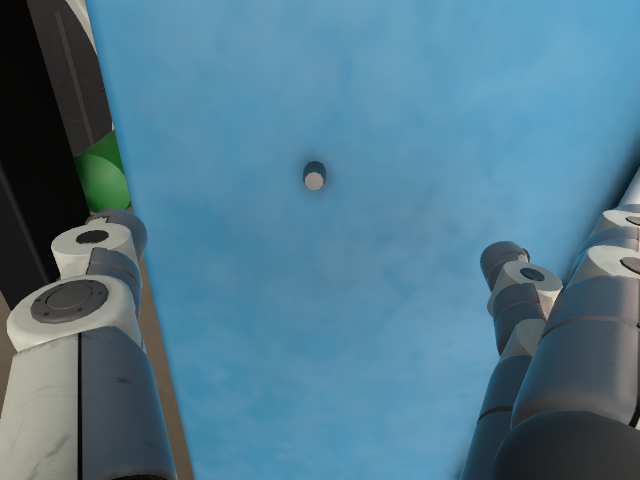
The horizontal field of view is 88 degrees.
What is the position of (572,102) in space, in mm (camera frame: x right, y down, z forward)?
(153, -83, 201)

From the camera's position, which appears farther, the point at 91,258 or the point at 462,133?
the point at 462,133

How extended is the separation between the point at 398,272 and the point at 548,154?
0.422ft

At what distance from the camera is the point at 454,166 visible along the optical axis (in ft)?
0.726

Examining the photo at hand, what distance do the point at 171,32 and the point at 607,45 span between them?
245 mm

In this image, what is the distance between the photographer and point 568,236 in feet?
0.807

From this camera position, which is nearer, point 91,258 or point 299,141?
point 91,258

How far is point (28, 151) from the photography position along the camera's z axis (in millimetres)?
271

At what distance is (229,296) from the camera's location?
27.9 cm

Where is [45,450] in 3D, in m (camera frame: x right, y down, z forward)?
(-0.049, 0.037, 0.059)

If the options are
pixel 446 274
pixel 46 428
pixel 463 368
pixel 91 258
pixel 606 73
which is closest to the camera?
pixel 46 428

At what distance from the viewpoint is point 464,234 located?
0.246 meters

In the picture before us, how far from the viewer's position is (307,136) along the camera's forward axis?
21.3 centimetres

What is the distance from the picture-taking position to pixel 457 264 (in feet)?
0.852

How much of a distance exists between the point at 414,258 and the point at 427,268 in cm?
1.5

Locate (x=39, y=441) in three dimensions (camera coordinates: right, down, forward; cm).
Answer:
(-5.1, 3.7, 6.0)

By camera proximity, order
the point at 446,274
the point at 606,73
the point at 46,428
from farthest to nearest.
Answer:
the point at 446,274 > the point at 606,73 > the point at 46,428

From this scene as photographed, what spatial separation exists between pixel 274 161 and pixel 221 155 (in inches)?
1.39

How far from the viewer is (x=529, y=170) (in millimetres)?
222

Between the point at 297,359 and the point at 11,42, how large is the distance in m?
0.345

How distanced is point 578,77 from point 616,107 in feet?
0.110

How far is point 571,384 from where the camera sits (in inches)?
1.97

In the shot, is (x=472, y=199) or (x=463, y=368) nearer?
(x=472, y=199)
